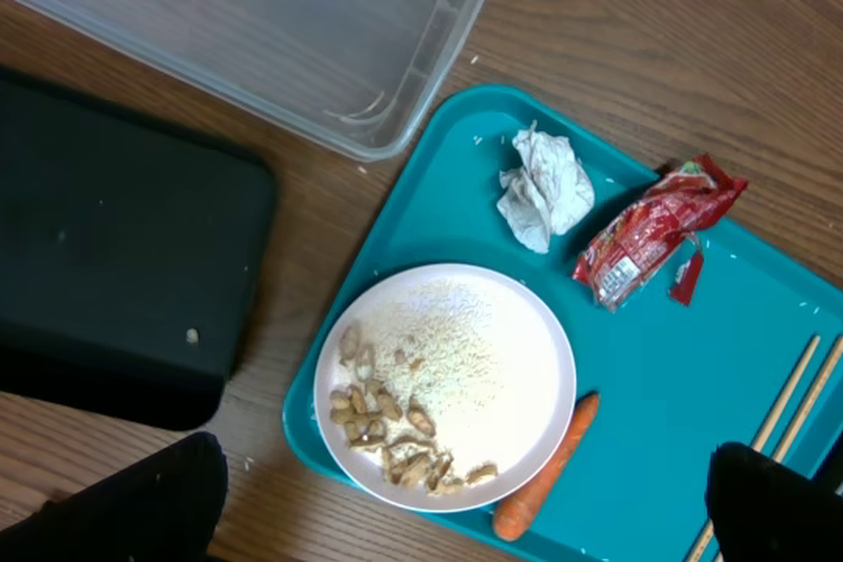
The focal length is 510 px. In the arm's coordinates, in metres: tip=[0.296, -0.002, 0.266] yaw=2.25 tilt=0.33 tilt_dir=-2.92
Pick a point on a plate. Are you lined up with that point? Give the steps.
Plate: pixel (447, 289)
Going straight down, the gripper lands at: (409, 273)
Error right in the picture ≈ 0.026 m
Error up in the picture ≈ -0.012 m
Picture right, in the arm's axes = (cos(yaw), sin(yaw)) = (cos(2.25), sin(2.25)) = (-0.628, 0.778)
Picture up, in the arm's axes = (-sin(yaw), cos(yaw)) = (-0.778, -0.628)
Move = error right × picture right + error up × picture up = 0.026 × (-0.628, 0.778) + (-0.012) × (-0.778, -0.628) = (-0.007, 0.028) m
Target = tip + move = (0.296, -0.002) + (-0.007, 0.028) = (0.289, 0.026) m
Length of the move = √((-0.007)² + 0.028²) = 0.029 m
Lined up (within 0.02 m)? 0.029 ≥ 0.02, so no
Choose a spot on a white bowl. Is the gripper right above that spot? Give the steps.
White bowl: pixel (534, 336)
Going straight down, the gripper lands at: (409, 273)
Error right in the picture ≈ 0.090 m
Error up in the picture ≈ -0.047 m
Picture right, in the arm's axes = (cos(yaw), sin(yaw)) = (cos(2.25), sin(2.25)) = (-0.628, 0.778)
Picture up, in the arm's axes = (-sin(yaw), cos(yaw)) = (-0.778, -0.628)
Move = error right × picture right + error up × picture up = 0.090 × (-0.628, 0.778) + (-0.047) × (-0.778, -0.628) = (-0.020, 0.100) m
Target = tip + move = (0.296, -0.002) + (-0.020, 0.100) = (0.276, 0.098) m
Length of the move = √((-0.020)² + 0.100²) = 0.102 m
Lined up (within 0.02 m)? 0.102 ≥ 0.02, so no
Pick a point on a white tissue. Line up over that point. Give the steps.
White tissue: pixel (548, 200)
Going straight down, the gripper lands at: (409, 273)
Error right in the picture ≈ 0.088 m
Error up in the picture ≈ 0.050 m
Picture right, in the arm's axes = (cos(yaw), sin(yaw)) = (cos(2.25), sin(2.25)) = (-0.628, 0.778)
Picture up, in the arm's axes = (-sin(yaw), cos(yaw)) = (-0.778, -0.628)
Move = error right × picture right + error up × picture up = 0.088 × (-0.628, 0.778) + 0.050 × (-0.778, -0.628) = (-0.094, 0.037) m
Target = tip + move = (0.296, -0.002) + (-0.094, 0.037) = (0.202, 0.035) m
Length of the move = √((-0.094)² + 0.037²) = 0.101 m
Lined up before moving (within 0.02 m)? 0.101 ≥ 0.02, so no
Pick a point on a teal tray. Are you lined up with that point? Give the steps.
Teal tray: pixel (687, 367)
Going straight down, the gripper lands at: (409, 273)
Error right in the picture ≈ 0.219 m
Error up in the picture ≈ -0.079 m
Picture right, in the arm's axes = (cos(yaw), sin(yaw)) = (cos(2.25), sin(2.25)) = (-0.628, 0.778)
Picture up, in the arm's axes = (-sin(yaw), cos(yaw)) = (-0.778, -0.628)
Move = error right × picture right + error up × picture up = 0.219 × (-0.628, 0.778) + (-0.079) × (-0.778, -0.628) = (-0.076, 0.220) m
Target = tip + move = (0.296, -0.002) + (-0.076, 0.220) = (0.220, 0.218) m
Length of the move = √((-0.076)² + 0.220²) = 0.233 m
Lined up (within 0.02 m)? 0.233 ≥ 0.02, so no
